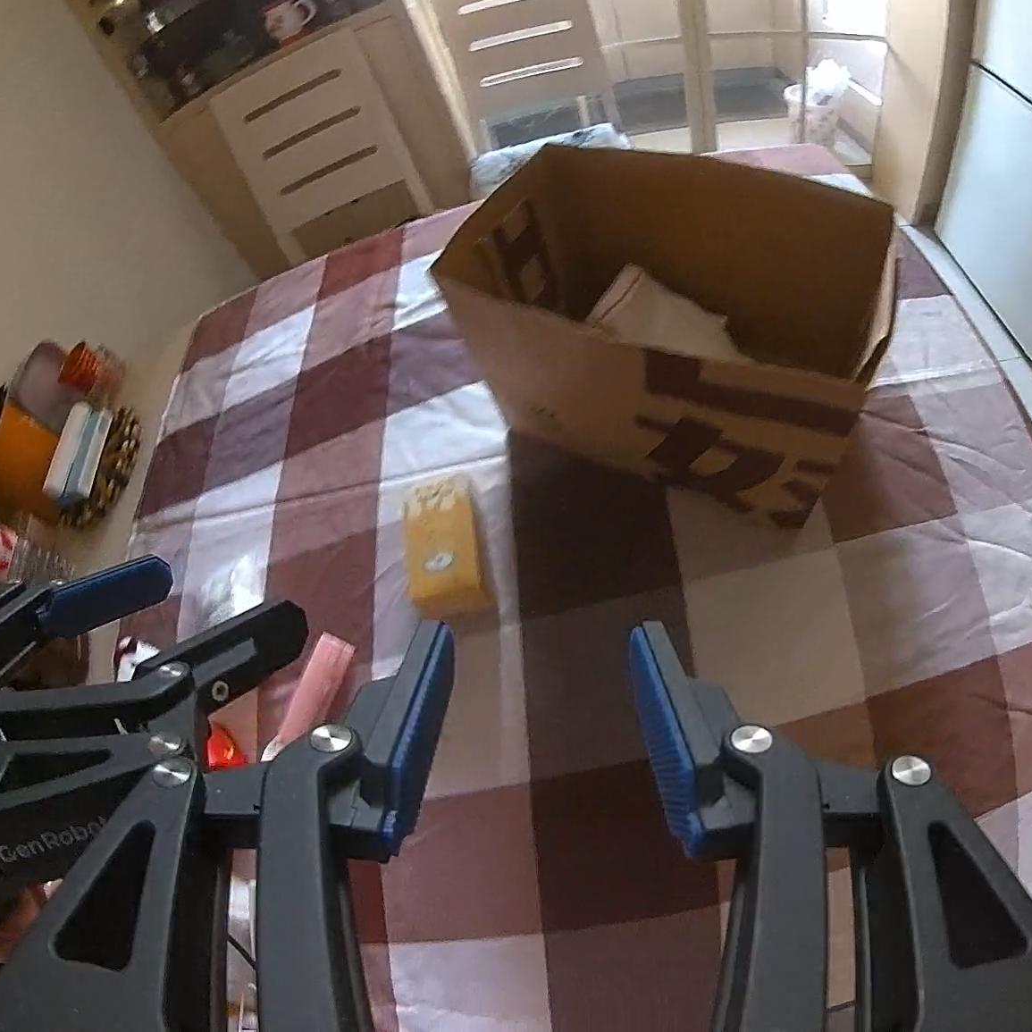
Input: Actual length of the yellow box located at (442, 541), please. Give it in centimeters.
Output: I'd say 8.7 cm.
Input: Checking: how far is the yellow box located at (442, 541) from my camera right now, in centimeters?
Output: The yellow box located at (442, 541) sits about 33.8 cm away.
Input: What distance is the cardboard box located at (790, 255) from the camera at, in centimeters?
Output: Close to 29.7 cm.
